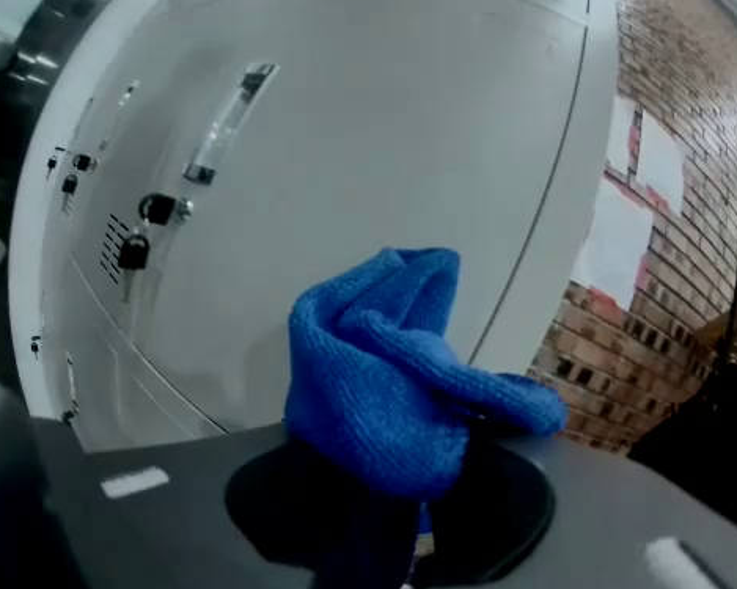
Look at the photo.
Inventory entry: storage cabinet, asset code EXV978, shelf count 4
<question>Find the depth of the pale door at (365,171).</question>
<answer>It's 4.7 inches away.</answer>
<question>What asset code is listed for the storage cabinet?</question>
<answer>The asset code is EXV978.</answer>
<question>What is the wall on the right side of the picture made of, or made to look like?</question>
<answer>It has the look of brown brick.</answer>
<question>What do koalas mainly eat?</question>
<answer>Koalas mainly eat eucalyptus leaves.</answer>
<question>How far does pixel (304,84) lie from the point of view of this shot?</question>
<answer>Close to 4.9 inches.</answer>
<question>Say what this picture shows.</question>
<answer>A crumpled blue cloth is held by a dark gripper in front of a pale cabinet with keys in its locks.</answer>
<question>Taking pixel (366,329) as the closer one, how much farther is pixel (379,145)?</question>
<answer>Around 1.8 inches deeper.</answer>
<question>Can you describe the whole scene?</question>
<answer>A wrist or gripper camera looks out over a dark surface, with a bunched blue cloth at the gripper. Behind it is a pale cabinet with handles and black-topped keys hanging from its locks. To the right, sheets of white paper are stuck on a brick-patterned wall.</answer>
